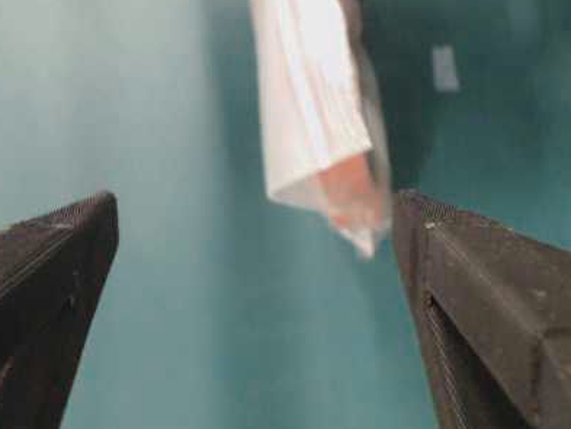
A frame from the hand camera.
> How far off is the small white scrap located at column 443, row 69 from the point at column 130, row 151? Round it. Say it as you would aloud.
five inches
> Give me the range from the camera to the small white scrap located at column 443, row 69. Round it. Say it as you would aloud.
fifteen inches
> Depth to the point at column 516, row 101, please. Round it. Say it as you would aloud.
fifteen inches
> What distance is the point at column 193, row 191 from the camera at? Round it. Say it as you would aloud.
sixteen inches
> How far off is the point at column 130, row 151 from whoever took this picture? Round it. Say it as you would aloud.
sixteen inches
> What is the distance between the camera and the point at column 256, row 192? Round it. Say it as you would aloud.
fifteen inches
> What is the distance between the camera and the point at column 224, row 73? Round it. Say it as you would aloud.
sixteen inches
